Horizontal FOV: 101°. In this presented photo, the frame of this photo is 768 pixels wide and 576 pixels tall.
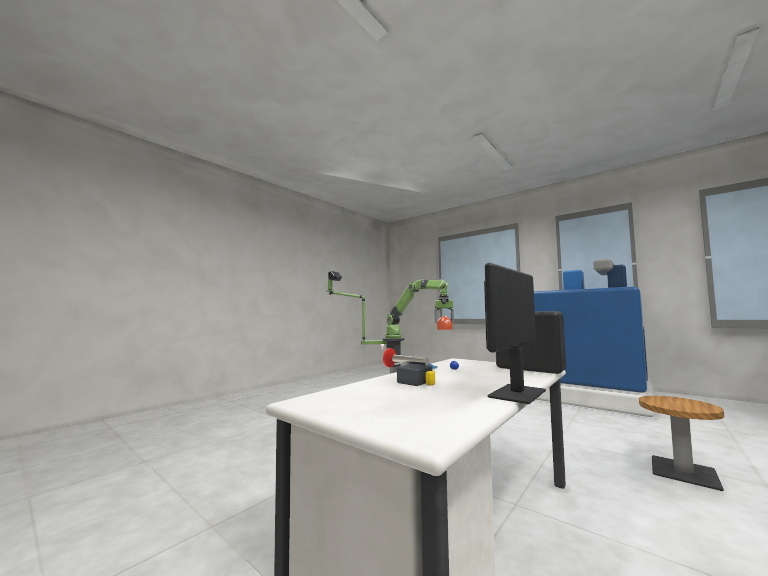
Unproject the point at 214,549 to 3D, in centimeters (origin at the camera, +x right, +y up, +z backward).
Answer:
(-82.0, -126.5, -153.0)

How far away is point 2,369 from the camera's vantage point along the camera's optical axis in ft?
9.671

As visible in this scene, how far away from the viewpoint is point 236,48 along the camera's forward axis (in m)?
2.586

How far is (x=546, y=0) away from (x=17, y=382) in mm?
5527

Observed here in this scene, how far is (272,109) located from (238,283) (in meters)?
2.480

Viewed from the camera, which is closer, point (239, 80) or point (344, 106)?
point (239, 80)

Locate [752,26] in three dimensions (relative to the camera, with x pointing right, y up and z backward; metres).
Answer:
(2.838, 2.014, -2.436)

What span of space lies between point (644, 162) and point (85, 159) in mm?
7201

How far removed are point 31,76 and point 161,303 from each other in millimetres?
2407

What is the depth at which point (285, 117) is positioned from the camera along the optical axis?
3.502 metres

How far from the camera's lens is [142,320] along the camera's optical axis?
379.0 cm

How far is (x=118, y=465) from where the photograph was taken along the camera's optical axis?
2398 millimetres

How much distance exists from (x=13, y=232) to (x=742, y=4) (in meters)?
6.359

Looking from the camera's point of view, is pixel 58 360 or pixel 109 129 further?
pixel 109 129

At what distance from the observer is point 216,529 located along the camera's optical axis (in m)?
1.672

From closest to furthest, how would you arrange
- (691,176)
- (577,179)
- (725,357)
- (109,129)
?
1. (109,129)
2. (725,357)
3. (691,176)
4. (577,179)

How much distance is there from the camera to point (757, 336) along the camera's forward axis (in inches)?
151.65

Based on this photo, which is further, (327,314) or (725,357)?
(327,314)

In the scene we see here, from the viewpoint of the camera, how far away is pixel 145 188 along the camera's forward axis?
389.0cm

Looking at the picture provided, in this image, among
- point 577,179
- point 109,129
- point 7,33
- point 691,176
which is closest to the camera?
point 7,33

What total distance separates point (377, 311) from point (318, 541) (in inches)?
235.65

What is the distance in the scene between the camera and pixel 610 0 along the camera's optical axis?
2.220 meters

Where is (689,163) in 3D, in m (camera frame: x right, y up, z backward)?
(4.174, 1.701, -4.321)
